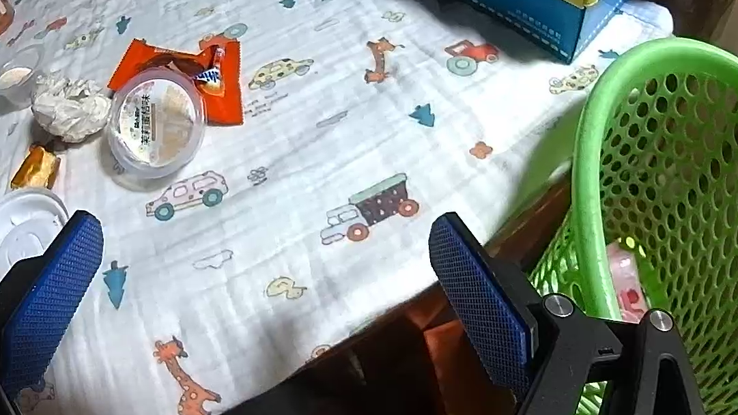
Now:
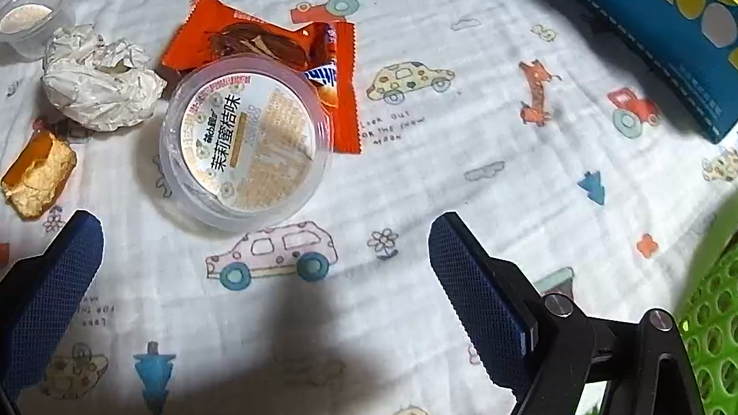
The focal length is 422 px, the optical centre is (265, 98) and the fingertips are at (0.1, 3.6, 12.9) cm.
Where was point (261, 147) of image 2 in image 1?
[166, 123]
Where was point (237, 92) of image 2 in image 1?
[148, 92]
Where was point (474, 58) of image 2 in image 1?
[331, 46]
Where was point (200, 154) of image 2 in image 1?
[133, 136]
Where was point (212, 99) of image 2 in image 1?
[135, 100]
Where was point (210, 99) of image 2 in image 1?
[133, 100]
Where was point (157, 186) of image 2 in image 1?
[114, 169]
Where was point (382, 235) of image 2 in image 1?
[257, 171]
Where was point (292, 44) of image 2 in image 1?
[194, 62]
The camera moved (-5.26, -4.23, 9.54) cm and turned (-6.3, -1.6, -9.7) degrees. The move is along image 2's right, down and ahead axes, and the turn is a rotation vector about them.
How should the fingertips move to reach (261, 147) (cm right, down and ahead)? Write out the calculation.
In image 1: (166, 123)
Lens distortion: small
With the camera's turn undone = (166, 123) rotated by (6.3, 1.6, 9.7) degrees = (179, 61)
Parallax in y = 61 − 147 = -86 px
Pixels from centre = 61 − 98 = -37 px
Depth = (focal length × move down − pixels from centre × move ahead) ÷ parallax = (422 × (-4.23) − (-37) × 9.54) ÷ (-86) = (-1785.06 − (-352.98)) ÷ (-86) = -1432.08 ÷ (-86) = 16.7 cm
Right of the camera = (x − centre x) × depth ÷ focal length = (261 − 265) × 16.7 ÷ 422 = -0.2 cm
Down from the camera = (y − centre y) × depth ÷ focal length = (147 − 98) × 16.7 ÷ 422 = 1.9 cm
Offset = (right, down, depth) − fingertips = (-0.2, 1.9, 16.7) − (0.1, 3.6, 12.9) = (-0.3, -1.7, 3.8) cm
Between the fingers? no
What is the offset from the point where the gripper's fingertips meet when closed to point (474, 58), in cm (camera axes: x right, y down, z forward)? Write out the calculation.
In image 1: (331, 46)
Lens distortion: too large to triangulate
Estimated depth ≈ 22.2 cm
Right of the camera ≈ 12.1 cm
Down from the camera ≈ -2.3 cm
Offset = (right, down, depth) − fingertips = (12.1, -2.3, 22.2) − (0.1, 3.6, 12.9) = (12.0, -5.9, 9.3) cm
Between the fingers? no
